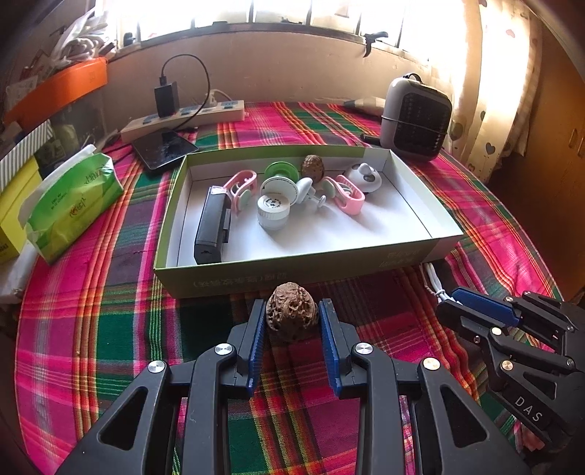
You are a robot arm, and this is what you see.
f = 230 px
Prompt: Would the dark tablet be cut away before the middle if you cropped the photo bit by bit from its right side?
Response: no

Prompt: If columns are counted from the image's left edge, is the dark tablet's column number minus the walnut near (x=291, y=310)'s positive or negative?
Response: negative

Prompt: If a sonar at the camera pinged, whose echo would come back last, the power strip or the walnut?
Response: the power strip

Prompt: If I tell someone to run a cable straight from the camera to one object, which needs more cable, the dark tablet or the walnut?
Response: the dark tablet

